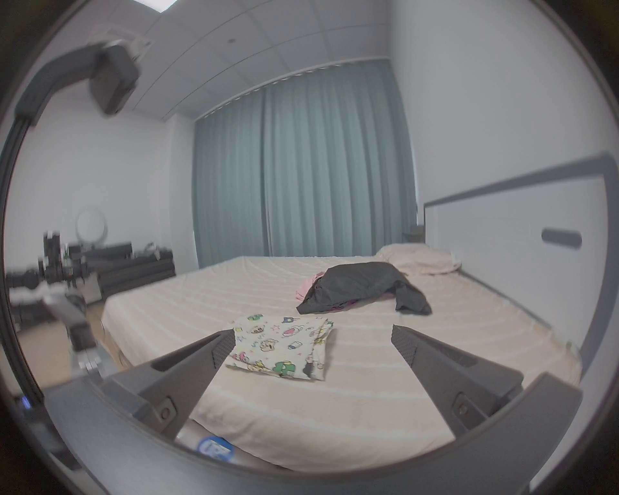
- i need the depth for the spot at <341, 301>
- About 56.7 centimetres
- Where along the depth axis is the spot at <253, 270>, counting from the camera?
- About 124.8 centimetres
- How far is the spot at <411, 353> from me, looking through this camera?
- About 7.3 centimetres
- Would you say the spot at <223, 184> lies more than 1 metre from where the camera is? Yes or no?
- Yes
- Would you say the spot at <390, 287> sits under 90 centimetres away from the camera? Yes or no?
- Yes
